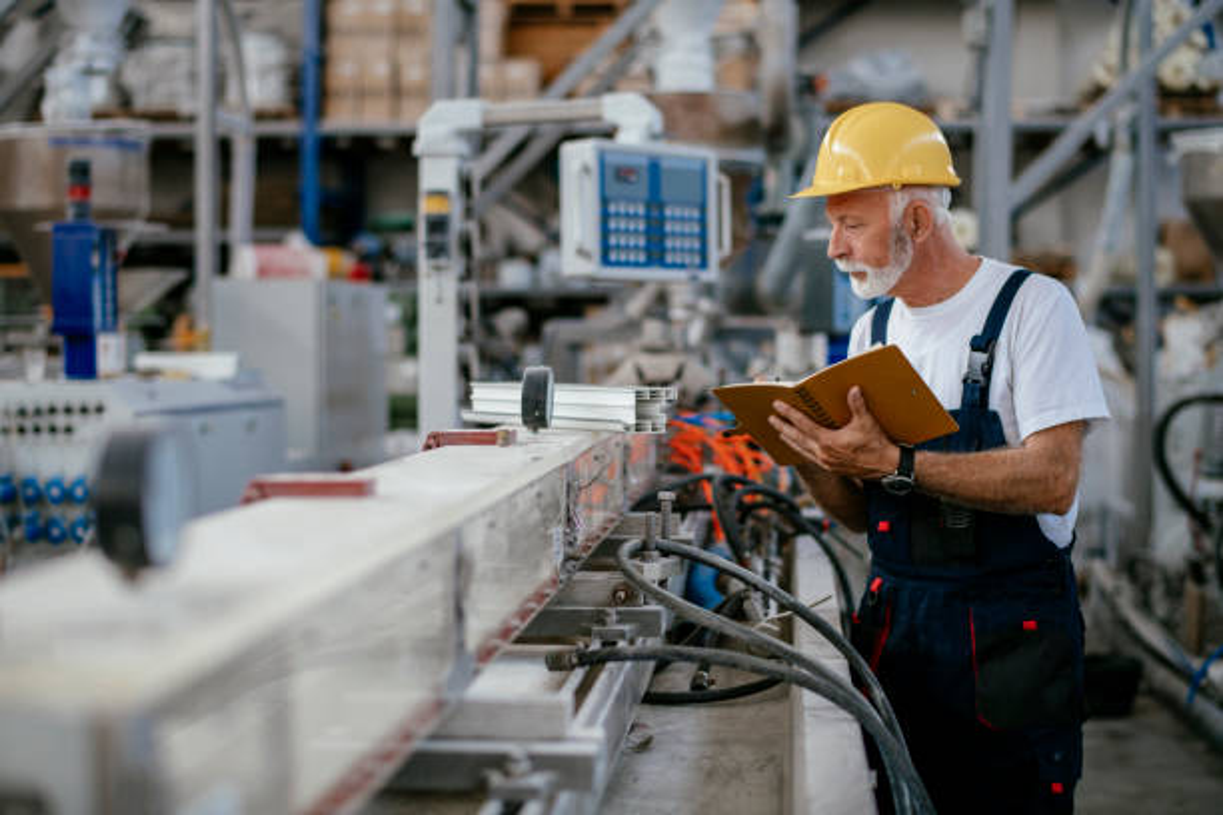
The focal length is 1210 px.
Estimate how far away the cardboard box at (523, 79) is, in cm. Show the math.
Edges: (520, 58), (520, 99)
Physical span ≈ 23.2 cm
Span in pixels = 99 - 58 = 41 px
Depth = focal length · physical span / span in pixels = 1210 · 23.2 / 41 = 684.7 cm
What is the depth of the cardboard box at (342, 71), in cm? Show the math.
Edges: (342, 55), (342, 92)
Physical span ≈ 21.6 cm
Span in pixels = 92 - 55 = 37 px
Depth = focal length · physical span / span in pixels = 1210 · 21.6 / 37 = 706.4 cm
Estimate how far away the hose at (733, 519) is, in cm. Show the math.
Edges: (712, 498), (852, 588)
Physical span ≈ 30.0 cm
Span in pixels = √((852 - 712)² + (588 - 498)²) = 166 px
Depth = focal length · physical span / span in pixels = 1210 · 30.0 / 166 = 218.7 cm
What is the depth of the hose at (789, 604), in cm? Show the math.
Edges: (672, 548), (900, 733)
Physical span ≈ 37.7 cm
Span in pixels = √((900 - 672)² + (733 - 548)²) = 294 px
Depth = focal length · physical span / span in pixels = 1210 · 37.7 / 294 = 155.2 cm
